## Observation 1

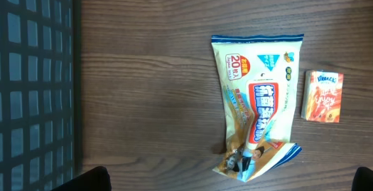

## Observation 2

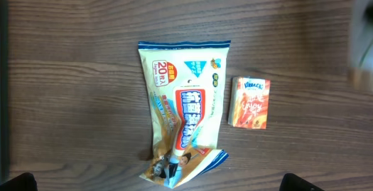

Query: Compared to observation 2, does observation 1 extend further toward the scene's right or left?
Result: Left
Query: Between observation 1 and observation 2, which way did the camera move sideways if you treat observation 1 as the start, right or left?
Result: Right
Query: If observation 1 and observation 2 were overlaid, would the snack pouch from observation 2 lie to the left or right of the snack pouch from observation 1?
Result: Left
